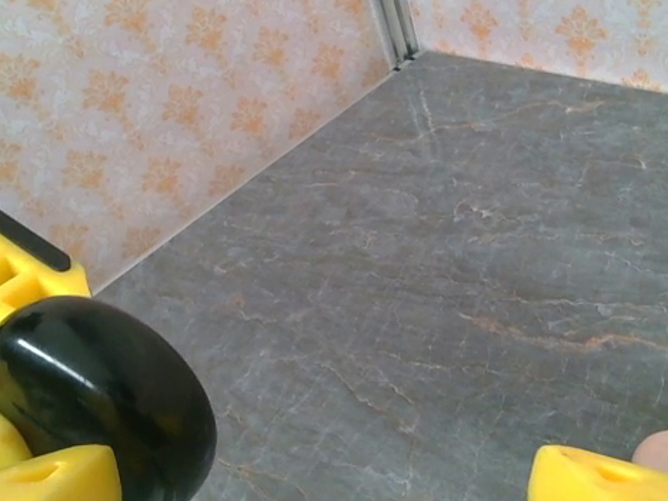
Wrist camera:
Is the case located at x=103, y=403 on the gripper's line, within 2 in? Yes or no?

yes

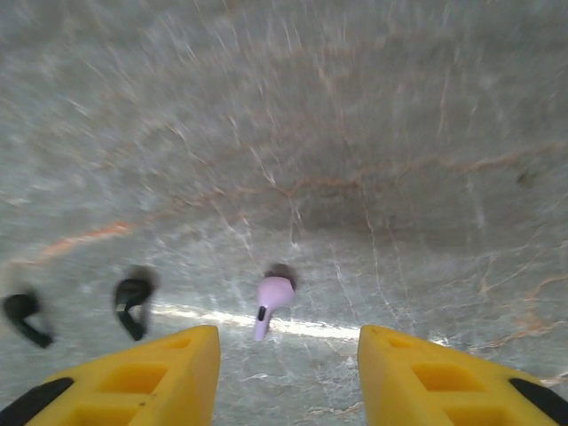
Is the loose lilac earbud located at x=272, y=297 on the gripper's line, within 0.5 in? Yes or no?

no

